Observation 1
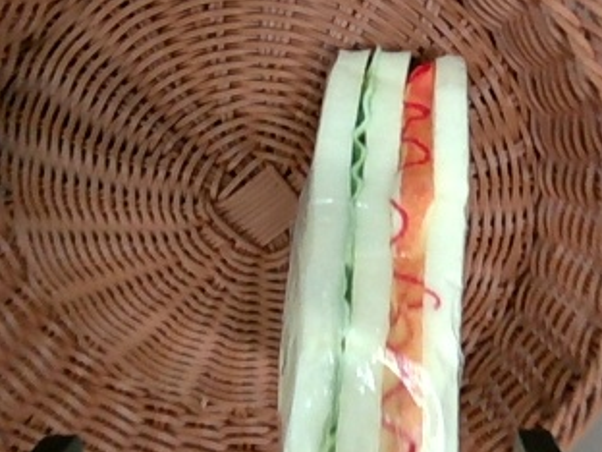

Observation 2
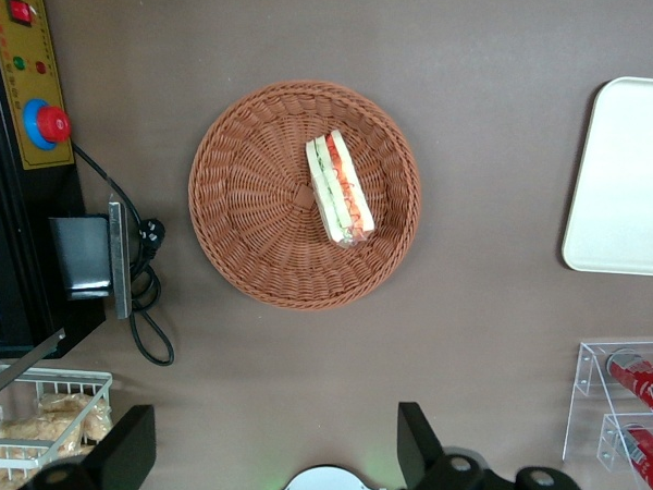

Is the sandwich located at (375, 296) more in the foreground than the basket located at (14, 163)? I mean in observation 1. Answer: yes
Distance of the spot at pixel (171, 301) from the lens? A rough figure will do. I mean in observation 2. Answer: 0.63 m
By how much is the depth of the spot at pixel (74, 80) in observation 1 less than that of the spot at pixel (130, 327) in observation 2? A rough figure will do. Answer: 0.35 m
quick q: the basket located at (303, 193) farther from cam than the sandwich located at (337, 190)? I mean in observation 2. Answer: yes
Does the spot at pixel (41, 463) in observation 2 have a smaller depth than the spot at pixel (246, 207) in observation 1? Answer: no
